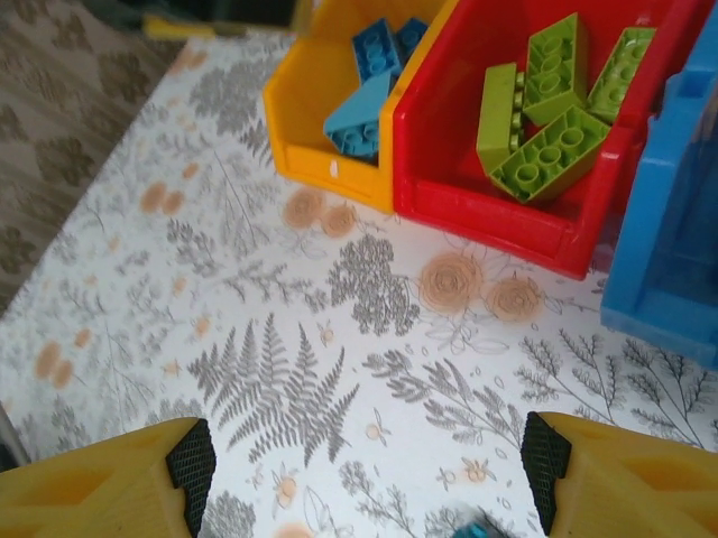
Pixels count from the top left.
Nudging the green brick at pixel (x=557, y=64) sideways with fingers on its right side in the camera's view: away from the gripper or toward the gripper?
toward the gripper
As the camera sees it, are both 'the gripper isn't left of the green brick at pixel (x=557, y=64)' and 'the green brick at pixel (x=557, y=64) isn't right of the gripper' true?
no
